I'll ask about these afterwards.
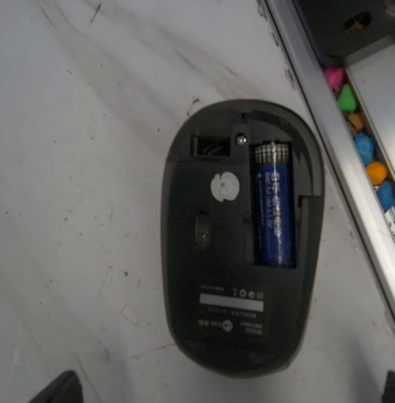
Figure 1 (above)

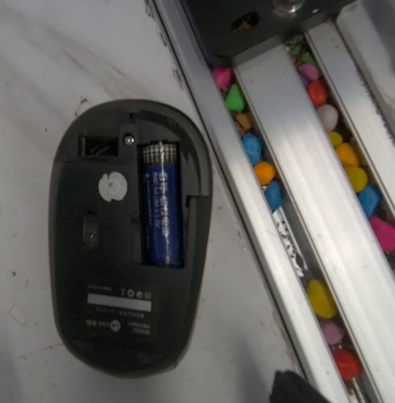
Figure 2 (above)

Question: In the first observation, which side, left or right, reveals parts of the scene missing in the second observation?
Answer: Left

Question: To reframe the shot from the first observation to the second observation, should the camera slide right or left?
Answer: Right

